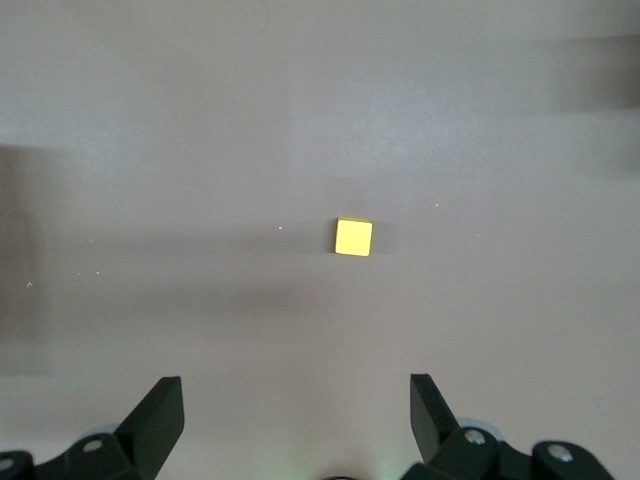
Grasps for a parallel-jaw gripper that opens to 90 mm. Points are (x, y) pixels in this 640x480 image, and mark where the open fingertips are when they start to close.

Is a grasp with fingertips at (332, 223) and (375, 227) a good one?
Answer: Yes

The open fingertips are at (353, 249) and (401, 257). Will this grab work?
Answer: No

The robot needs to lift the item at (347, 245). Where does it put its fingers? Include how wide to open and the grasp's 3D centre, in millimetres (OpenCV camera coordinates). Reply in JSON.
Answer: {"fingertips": [[330, 232], [375, 236]], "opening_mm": 69, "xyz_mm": [46, -10, 591]}

